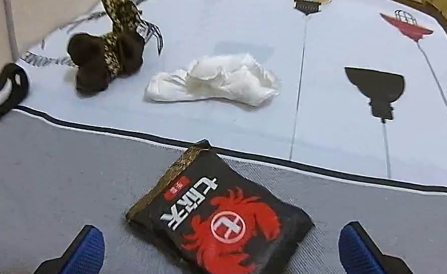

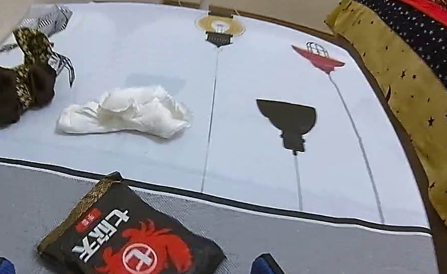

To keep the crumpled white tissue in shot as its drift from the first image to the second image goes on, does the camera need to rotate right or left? left
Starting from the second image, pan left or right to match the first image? left
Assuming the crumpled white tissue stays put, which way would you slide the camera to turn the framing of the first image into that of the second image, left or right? right
